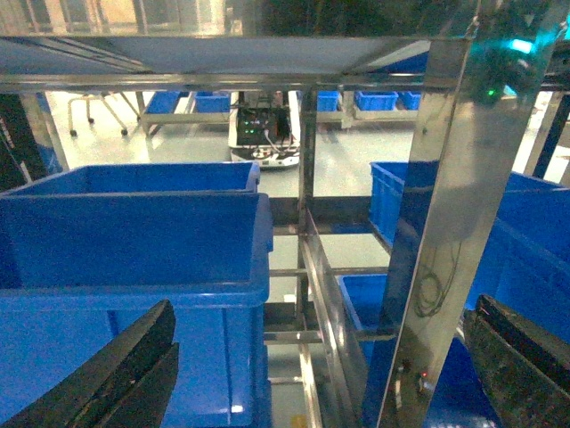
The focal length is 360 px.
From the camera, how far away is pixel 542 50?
134 mm

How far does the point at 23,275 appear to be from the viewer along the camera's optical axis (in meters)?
0.627

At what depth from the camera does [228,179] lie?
0.951m

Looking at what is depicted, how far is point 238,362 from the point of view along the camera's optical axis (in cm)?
34.7

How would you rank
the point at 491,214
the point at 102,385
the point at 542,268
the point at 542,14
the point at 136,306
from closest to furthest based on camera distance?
the point at 102,385
the point at 542,14
the point at 491,214
the point at 136,306
the point at 542,268

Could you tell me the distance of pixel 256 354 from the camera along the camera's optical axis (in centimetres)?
35.4

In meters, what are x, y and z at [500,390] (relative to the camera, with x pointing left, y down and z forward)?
(-0.052, 0.042, 0.089)

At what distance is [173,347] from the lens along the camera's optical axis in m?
0.099

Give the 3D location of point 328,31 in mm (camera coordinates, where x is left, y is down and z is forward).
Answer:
(-13, -71, 134)

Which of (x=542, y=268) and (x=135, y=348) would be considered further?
(x=542, y=268)

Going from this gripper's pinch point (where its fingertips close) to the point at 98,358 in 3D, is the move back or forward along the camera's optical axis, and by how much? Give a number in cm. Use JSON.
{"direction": "back", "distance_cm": 2.5}

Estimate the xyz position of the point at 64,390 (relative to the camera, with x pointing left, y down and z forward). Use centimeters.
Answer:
(4.3, 3.1, 6.7)

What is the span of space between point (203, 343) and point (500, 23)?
31.7cm

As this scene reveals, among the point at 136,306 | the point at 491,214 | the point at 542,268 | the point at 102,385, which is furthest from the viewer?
the point at 542,268

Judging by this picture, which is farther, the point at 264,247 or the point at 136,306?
the point at 264,247

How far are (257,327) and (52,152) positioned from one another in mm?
895

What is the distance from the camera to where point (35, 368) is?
33.5 centimetres

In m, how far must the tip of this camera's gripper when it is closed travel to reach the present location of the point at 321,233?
0.942

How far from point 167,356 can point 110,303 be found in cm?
24.1

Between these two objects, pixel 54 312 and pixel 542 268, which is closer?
pixel 54 312

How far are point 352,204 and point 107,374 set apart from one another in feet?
3.306

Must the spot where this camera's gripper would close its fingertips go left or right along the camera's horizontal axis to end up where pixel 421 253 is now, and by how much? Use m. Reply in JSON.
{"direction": "right", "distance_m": 0.060}

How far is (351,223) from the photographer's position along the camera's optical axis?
1052 mm

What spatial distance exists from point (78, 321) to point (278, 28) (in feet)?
0.980

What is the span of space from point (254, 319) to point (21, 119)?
0.913 metres

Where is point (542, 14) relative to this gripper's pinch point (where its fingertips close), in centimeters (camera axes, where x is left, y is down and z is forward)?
(-8.1, -9.8, 2.9)

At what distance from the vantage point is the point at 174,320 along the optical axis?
0.334ft
